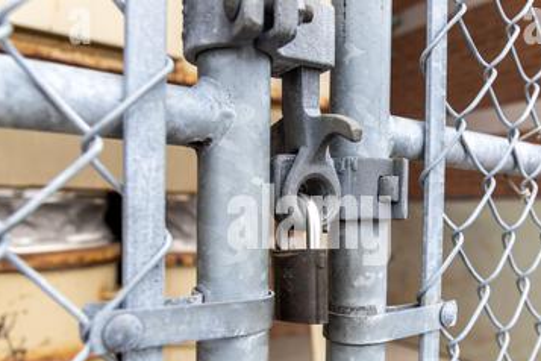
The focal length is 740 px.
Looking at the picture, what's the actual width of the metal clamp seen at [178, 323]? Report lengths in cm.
Roughly 2.5 centimeters
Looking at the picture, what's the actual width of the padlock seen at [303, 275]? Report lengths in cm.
Roughly 3.5 centimeters
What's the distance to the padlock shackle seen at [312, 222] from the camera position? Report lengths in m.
Roughly 0.487 meters
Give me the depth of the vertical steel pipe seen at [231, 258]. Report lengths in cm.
Roughly 45.7 centimeters
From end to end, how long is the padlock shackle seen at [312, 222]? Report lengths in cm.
Roughly 3.4 centimeters
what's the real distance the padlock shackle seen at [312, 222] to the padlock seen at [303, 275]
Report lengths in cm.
Roughly 3.6 centimeters
